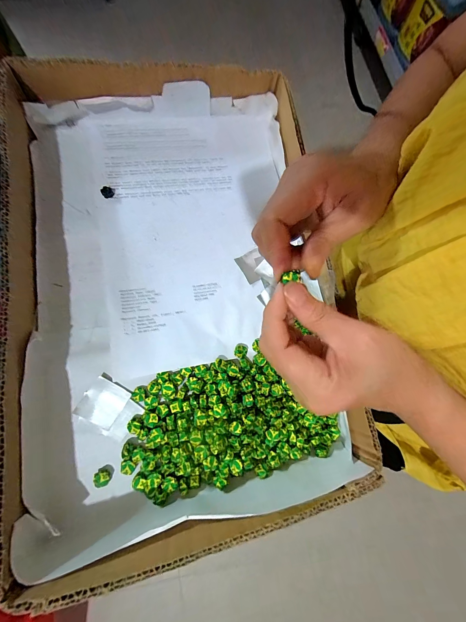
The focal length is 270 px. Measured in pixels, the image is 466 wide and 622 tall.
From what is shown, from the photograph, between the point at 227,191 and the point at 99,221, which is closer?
the point at 99,221

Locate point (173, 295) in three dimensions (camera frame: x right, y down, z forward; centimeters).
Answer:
(-6.2, -1.6, 27.9)

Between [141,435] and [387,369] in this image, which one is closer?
[387,369]

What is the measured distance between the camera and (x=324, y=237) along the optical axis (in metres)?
0.170

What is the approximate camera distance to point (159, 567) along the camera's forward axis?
0.563ft

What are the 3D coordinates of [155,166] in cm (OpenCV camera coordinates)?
(-8.9, -16.8, 30.7)

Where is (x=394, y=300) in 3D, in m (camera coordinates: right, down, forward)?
(0.110, -0.007, 0.181)

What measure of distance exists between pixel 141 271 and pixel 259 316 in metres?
0.134

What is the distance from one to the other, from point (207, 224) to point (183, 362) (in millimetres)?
157

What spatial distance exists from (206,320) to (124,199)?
16.1 centimetres

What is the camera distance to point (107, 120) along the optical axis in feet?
1.018

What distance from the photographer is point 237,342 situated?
274mm

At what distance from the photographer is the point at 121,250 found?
0.279 metres

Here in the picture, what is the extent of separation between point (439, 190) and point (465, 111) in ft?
0.132

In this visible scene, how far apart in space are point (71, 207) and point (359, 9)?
4.120ft

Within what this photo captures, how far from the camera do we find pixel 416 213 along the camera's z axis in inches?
6.56

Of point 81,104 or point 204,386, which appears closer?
point 204,386

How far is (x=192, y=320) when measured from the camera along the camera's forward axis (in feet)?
0.895

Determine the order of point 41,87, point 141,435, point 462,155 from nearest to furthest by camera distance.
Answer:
point 462,155, point 141,435, point 41,87

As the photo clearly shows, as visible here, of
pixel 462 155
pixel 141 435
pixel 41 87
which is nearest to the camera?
pixel 462 155

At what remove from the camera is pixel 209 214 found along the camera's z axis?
0.305 metres

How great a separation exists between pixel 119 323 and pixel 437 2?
105.7 centimetres

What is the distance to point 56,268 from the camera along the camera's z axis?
0.266 metres
